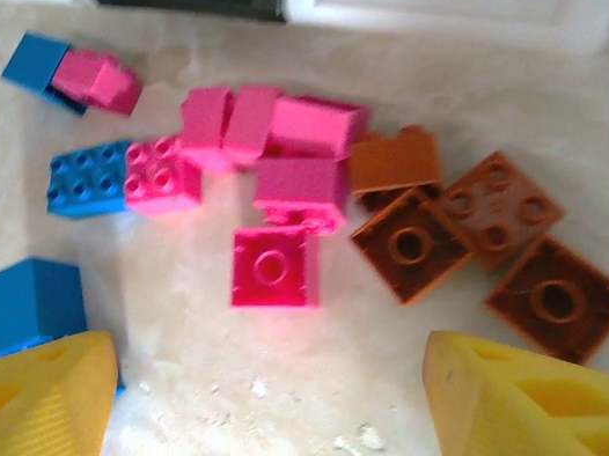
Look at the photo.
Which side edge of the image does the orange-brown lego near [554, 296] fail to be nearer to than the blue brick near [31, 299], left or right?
left
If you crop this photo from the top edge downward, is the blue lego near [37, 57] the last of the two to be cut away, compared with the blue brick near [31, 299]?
no
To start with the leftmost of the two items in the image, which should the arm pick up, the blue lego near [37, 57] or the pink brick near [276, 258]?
the blue lego
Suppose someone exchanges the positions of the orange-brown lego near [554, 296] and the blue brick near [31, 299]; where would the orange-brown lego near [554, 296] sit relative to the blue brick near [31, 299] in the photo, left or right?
left
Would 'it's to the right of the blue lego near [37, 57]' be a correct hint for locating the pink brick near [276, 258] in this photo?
yes
